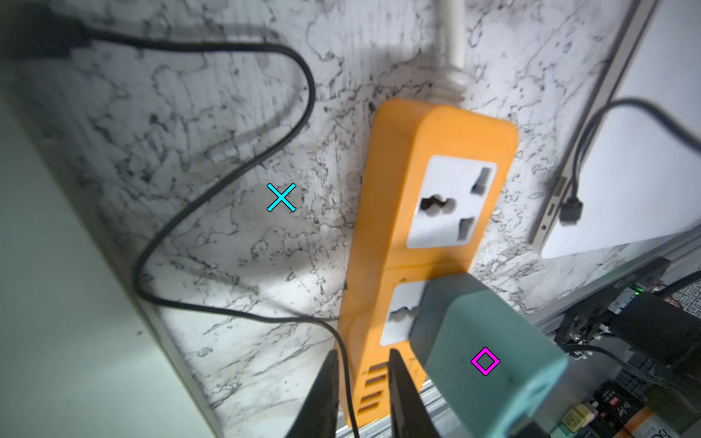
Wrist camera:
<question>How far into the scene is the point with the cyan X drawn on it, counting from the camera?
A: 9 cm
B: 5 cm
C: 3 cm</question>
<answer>A</answer>
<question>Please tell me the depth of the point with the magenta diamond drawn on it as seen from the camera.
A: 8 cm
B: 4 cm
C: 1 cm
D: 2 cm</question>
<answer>A</answer>
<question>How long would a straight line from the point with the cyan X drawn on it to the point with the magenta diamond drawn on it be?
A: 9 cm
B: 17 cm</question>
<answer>A</answer>
